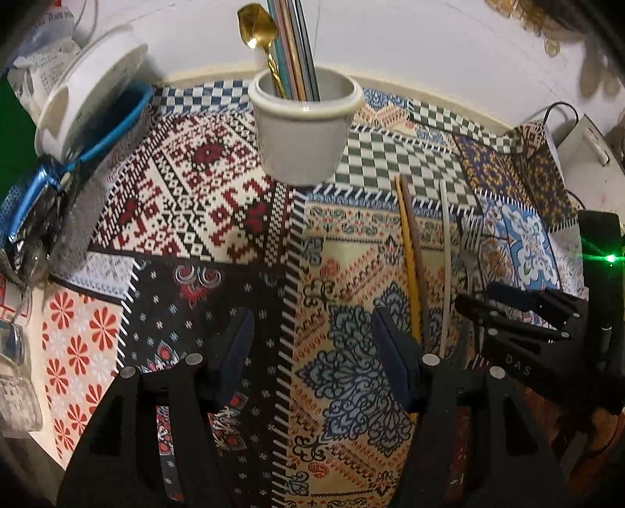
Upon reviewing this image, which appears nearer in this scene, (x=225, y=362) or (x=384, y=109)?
(x=225, y=362)

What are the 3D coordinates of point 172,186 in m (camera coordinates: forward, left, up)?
(0.215, 0.149, 0.069)

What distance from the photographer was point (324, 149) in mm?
186

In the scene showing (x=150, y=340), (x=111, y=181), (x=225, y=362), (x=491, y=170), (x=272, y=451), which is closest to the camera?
(x=225, y=362)

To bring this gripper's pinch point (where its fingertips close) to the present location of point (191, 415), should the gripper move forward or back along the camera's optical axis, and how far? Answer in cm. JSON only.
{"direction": "back", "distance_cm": 8.2}

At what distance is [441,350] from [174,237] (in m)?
0.25

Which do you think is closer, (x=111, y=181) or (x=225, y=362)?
(x=225, y=362)

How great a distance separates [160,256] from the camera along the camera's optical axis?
183mm

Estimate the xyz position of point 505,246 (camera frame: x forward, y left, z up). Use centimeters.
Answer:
(22.5, -23.5, 0.6)

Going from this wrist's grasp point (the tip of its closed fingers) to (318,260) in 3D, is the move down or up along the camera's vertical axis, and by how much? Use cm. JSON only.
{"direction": "up", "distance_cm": 2.8}

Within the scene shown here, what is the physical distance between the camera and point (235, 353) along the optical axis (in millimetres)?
86

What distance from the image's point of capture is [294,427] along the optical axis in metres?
0.14

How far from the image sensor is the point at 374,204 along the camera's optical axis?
22.5 centimetres

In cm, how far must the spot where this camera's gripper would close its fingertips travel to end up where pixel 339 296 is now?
5.9

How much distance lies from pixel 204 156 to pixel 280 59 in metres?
0.13

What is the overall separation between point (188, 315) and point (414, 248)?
0.20 meters

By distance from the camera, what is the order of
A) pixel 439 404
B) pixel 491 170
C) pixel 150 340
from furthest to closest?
pixel 491 170 > pixel 150 340 > pixel 439 404

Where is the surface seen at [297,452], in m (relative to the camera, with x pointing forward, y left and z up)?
(0.131, 0.011, -0.148)

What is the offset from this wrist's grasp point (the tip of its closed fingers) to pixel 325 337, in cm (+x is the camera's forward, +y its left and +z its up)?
(4.0, -0.9, -2.9)

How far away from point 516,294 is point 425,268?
100mm

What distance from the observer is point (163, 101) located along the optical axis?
25.8 cm

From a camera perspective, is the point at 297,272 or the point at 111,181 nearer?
the point at 297,272

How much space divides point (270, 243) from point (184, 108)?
0.27 m

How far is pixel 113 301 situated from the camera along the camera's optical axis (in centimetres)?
15.9

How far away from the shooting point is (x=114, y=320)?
153 millimetres

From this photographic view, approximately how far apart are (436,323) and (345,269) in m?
0.09

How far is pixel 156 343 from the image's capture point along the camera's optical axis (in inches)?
6.01
